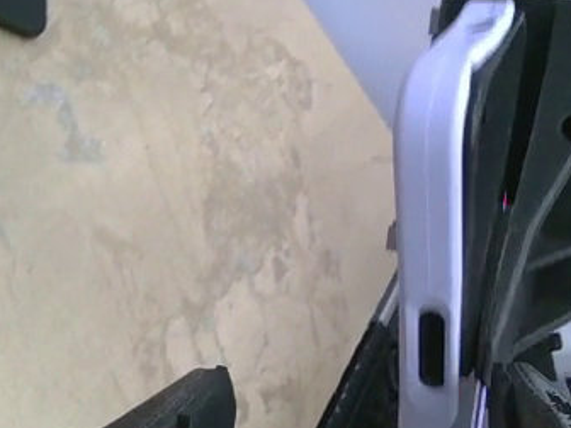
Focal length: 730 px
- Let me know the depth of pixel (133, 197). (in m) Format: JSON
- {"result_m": 0.486}
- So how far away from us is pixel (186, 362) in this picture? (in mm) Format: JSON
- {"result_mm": 465}
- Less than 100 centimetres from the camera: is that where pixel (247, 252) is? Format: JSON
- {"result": true}
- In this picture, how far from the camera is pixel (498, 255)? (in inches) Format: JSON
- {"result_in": 7.2}
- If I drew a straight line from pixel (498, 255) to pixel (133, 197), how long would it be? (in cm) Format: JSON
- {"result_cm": 33.8}
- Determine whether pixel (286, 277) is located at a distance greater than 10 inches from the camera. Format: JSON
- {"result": true}
